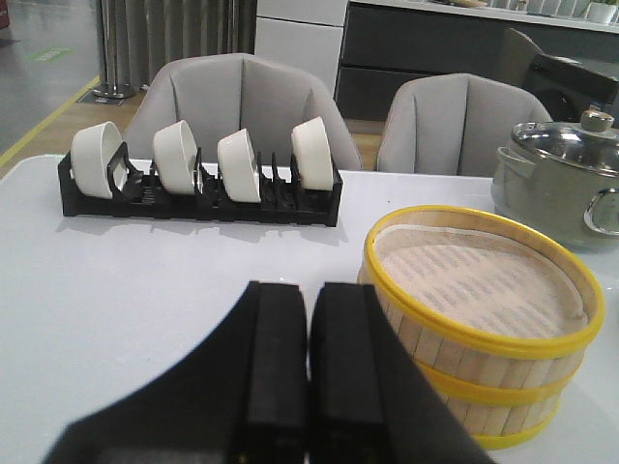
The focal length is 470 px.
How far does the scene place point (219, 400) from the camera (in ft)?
0.230

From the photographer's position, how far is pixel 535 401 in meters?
0.400

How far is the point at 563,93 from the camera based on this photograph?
211.2 centimetres

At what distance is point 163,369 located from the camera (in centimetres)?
46.0

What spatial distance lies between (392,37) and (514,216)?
2746mm

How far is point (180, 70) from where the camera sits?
3.245ft

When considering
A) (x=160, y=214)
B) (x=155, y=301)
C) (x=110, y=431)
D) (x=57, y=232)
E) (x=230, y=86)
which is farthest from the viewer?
(x=230, y=86)

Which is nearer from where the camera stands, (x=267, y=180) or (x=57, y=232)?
(x=57, y=232)

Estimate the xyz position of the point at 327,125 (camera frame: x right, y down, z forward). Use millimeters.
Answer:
(36, -180, 999)

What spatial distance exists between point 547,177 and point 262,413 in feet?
2.501

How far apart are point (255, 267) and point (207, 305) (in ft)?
0.324

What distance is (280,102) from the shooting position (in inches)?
40.42

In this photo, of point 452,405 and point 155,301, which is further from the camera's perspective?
point 155,301

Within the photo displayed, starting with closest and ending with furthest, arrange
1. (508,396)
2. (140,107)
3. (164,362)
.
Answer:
(508,396) < (164,362) < (140,107)

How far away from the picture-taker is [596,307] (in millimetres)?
414

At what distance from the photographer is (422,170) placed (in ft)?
3.639

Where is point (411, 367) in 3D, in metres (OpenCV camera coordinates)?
(0.018, 0.028, 0.085)

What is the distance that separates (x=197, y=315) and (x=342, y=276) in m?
0.199

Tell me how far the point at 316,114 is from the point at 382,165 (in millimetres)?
179

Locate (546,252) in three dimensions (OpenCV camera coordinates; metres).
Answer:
(0.251, 0.045, 0.507)

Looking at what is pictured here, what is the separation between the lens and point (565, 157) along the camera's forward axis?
790 mm

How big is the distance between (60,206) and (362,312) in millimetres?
721

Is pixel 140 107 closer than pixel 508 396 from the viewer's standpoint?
No
